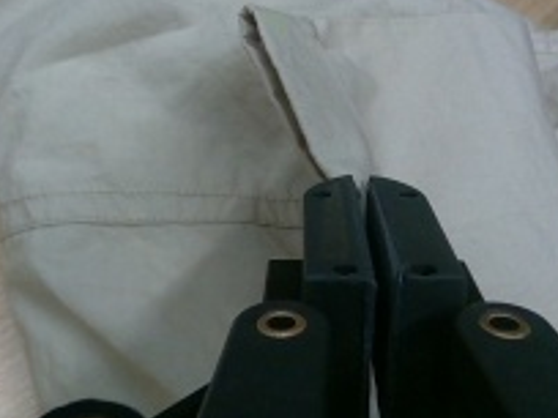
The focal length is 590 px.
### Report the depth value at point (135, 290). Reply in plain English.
In camera coordinates, point (135, 290) has a depth of 136mm.

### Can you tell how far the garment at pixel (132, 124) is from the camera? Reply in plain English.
The garment at pixel (132, 124) sits 160mm from the camera.

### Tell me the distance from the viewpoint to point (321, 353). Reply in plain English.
The camera is separated from point (321, 353) by 66mm.

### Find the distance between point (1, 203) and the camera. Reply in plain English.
Point (1, 203) lies at roughly 148mm from the camera.

